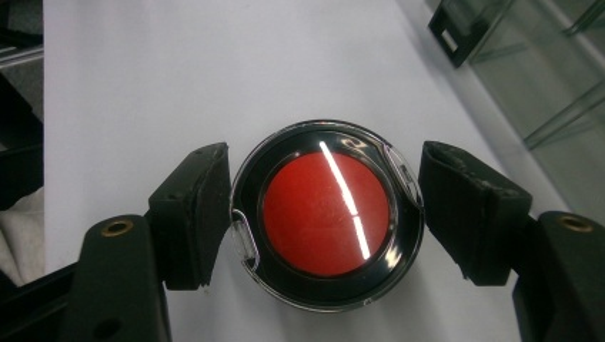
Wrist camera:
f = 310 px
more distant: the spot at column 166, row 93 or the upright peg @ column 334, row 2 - not in view
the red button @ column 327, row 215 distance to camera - 9 centimeters
